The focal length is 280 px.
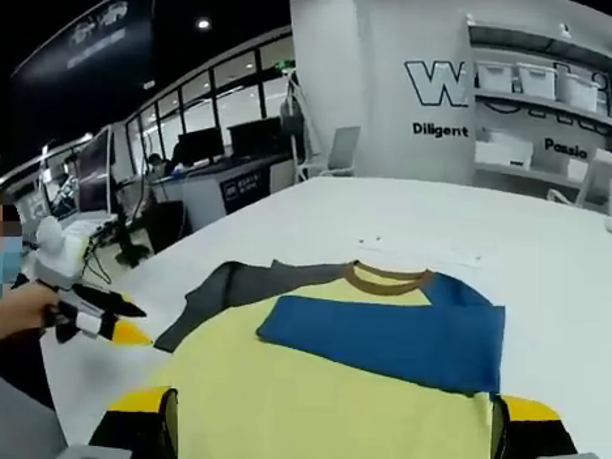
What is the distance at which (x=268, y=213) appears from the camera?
2.641 feet

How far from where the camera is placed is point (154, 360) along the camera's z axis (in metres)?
0.296

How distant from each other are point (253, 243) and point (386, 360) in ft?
1.372

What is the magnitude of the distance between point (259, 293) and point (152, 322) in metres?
0.188

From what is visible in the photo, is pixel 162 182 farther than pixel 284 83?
No

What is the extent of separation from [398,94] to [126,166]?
19.732 ft

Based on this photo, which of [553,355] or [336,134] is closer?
[553,355]

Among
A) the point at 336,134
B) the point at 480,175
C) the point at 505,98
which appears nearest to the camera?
the point at 505,98

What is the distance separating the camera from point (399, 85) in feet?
7.536

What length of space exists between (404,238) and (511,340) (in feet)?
1.029

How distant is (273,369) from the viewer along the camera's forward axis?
0.873 ft

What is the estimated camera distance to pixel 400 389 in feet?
0.711

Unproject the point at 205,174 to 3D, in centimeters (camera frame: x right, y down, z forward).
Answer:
(-84.3, -48.2, 220.3)

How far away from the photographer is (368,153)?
8.813 feet

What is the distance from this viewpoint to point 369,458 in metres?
0.157

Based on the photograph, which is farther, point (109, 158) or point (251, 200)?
point (251, 200)

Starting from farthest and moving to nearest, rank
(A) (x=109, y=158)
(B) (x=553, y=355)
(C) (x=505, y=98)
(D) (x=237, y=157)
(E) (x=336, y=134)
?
(D) (x=237, y=157) > (E) (x=336, y=134) > (C) (x=505, y=98) > (A) (x=109, y=158) > (B) (x=553, y=355)

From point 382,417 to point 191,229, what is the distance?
100.52 inches

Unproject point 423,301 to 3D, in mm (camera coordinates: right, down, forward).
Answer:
(153, 91, 328)

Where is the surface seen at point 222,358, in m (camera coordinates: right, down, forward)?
(-0.100, 0.148, 0.288)

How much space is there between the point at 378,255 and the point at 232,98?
164.75 inches

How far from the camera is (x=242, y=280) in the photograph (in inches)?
17.65

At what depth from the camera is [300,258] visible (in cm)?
50.6
